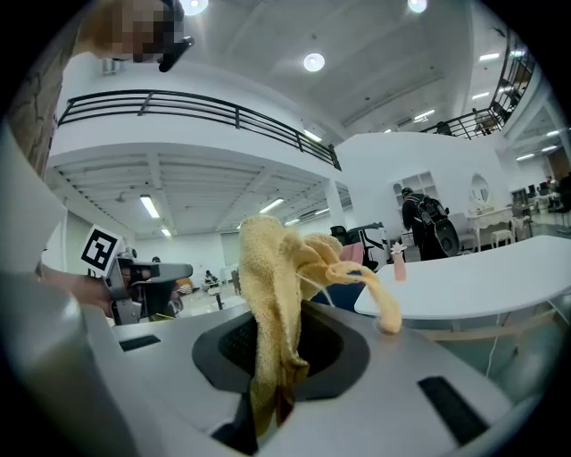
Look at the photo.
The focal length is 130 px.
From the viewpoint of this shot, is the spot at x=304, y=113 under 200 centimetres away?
no
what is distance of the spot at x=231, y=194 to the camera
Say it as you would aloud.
three hundred eighteen centimetres
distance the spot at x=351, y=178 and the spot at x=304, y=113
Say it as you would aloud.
two hundred fifty-eight centimetres
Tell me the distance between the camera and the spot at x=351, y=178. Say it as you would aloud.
three hundred thirty-seven centimetres
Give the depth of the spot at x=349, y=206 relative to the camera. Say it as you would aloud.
five hundred forty-nine centimetres
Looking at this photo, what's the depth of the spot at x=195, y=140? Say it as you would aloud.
one hundred twenty-two centimetres
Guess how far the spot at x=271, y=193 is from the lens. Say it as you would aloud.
three hundred seventy-two centimetres
